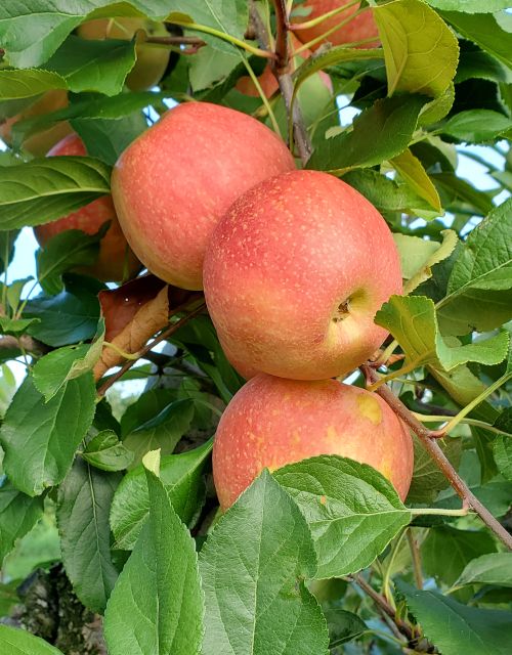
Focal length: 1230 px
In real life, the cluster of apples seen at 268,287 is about 17.4 cm long.
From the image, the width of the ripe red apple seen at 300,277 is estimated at 7.9 cm.
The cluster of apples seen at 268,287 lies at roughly 45.7 cm from the camera.
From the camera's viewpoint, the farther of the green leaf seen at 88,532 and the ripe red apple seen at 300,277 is the green leaf.
